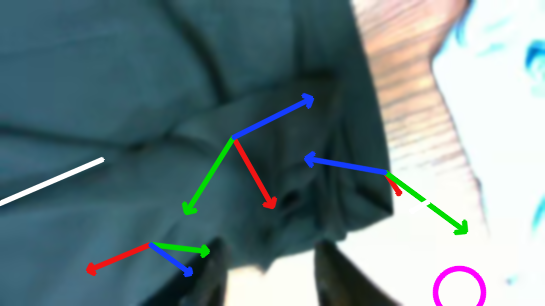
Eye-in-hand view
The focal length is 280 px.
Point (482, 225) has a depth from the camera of 16.5 cm.
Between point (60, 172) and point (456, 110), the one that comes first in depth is point (456, 110).
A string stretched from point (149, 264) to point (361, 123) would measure 18.8 cm.
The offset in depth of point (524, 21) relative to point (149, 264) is -10.6 cm.
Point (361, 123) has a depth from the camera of 15.1 cm.
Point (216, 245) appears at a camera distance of 8.4 cm.
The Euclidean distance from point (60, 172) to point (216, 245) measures 17.5 cm.
